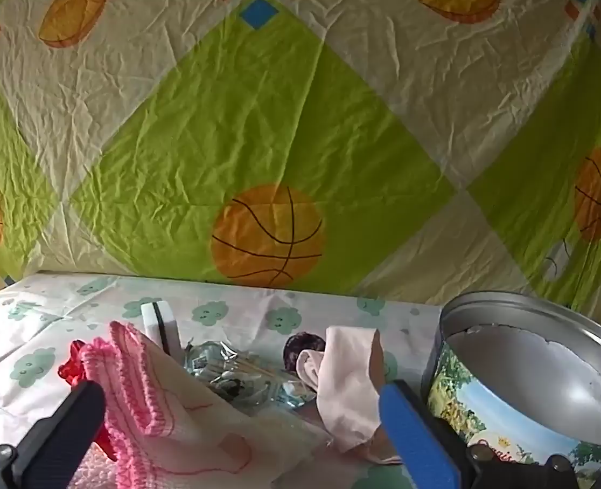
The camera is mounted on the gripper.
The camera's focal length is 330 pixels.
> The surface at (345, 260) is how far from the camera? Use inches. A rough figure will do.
Approx. 17 in.
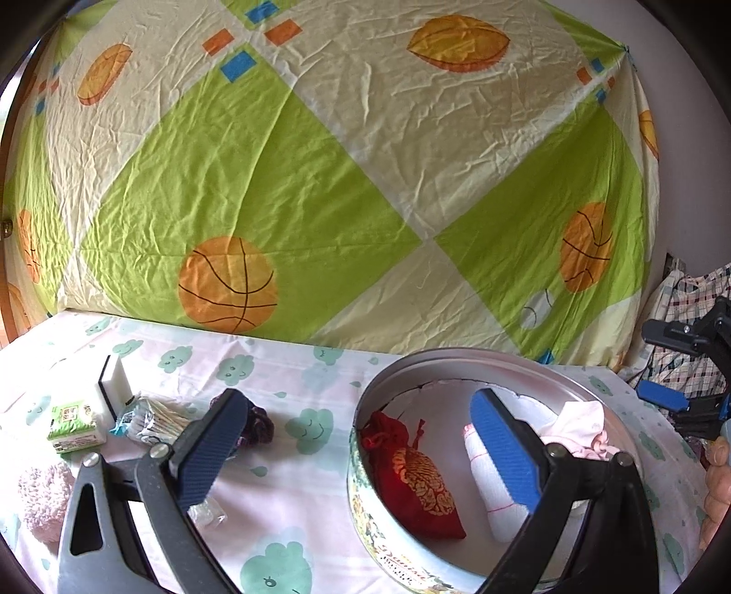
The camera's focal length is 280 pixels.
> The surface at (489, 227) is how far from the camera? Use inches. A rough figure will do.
Approx. 13 in.
